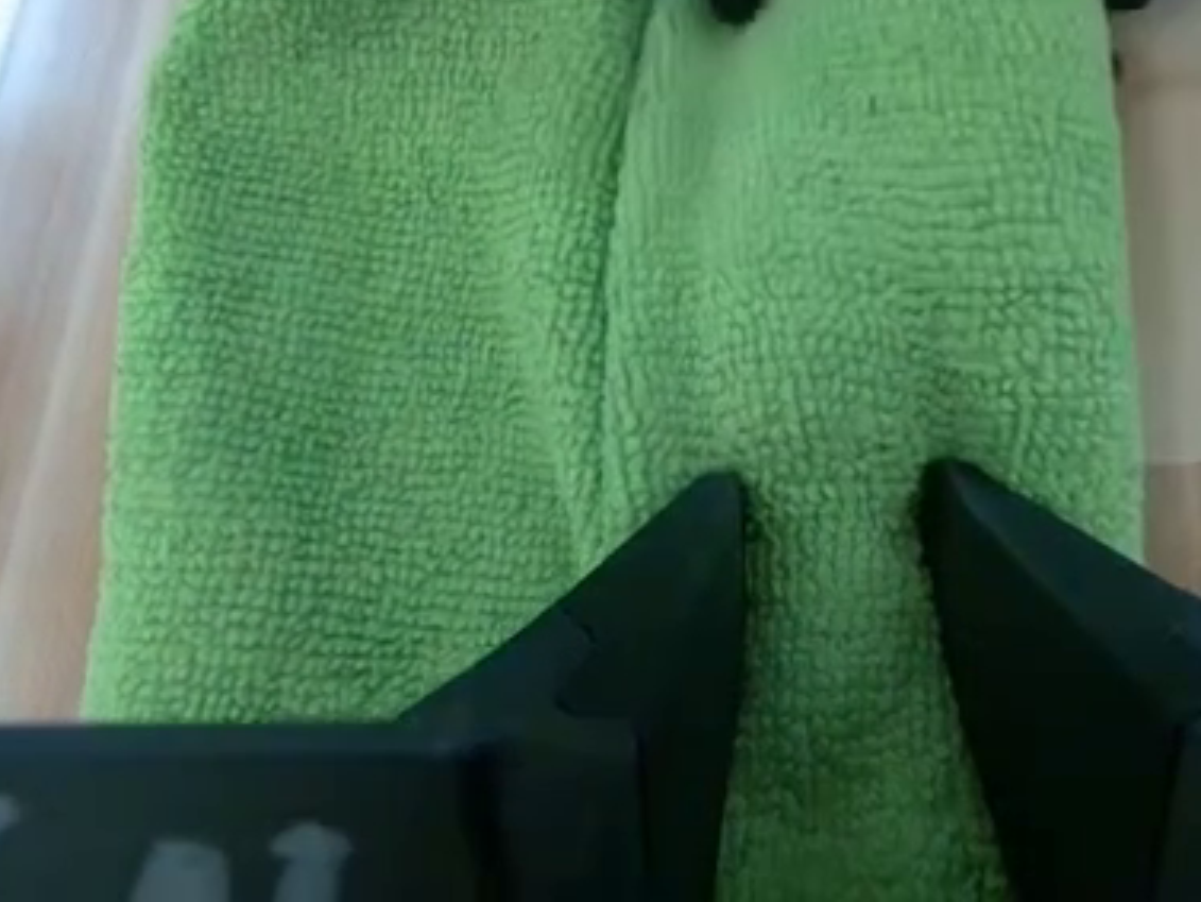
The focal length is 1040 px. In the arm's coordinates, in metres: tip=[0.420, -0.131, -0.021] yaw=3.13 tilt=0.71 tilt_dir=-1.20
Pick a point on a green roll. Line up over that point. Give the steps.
Green roll: pixel (826, 441)
Where the gripper would land: (833, 518)
Offset right in the image: about 0.002 m
Offset up in the image: about 0.007 m
Image right, in the arm's axes = (cos(yaw), sin(yaw)) = (cos(3.13), sin(3.13)) = (-1.000, 0.012)
Image up, in the arm's axes = (-sin(yaw), cos(yaw)) = (-0.012, -1.000)
Move = offset right * image right + offset up * image up = 0.002 * (-1.000, 0.012) + 0.007 * (-0.012, -1.000) = (-0.002, -0.007) m
Goal = tip + move = (0.420, -0.131) + (-0.002, -0.007) = (0.418, -0.138) m
Length of the move = sqrt((-0.002)^2 + (-0.007)^2) = 0.007 m
Already lined up (within 0.02 m)? 0.007 < 0.02, so yes
